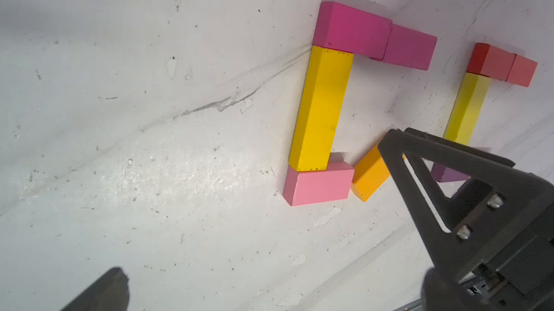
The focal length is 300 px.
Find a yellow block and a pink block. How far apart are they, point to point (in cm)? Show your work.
Yellow block: at (330, 63), depth ≈ 21.0 cm
Pink block: at (316, 185), depth ≈ 23.8 cm
Gap across the image ≈ 8.8 cm
Depth gap = 23.8 − 21.0 = 2.8 cm
Straight-line distance = √(gap across the image² + depth gap²) = √(8.8² + 2.8²) = 9.2 cm
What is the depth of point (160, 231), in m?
0.202
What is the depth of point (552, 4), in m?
0.357
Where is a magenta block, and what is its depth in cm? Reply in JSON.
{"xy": [412, 45], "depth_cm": 24.1}
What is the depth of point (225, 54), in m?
0.185
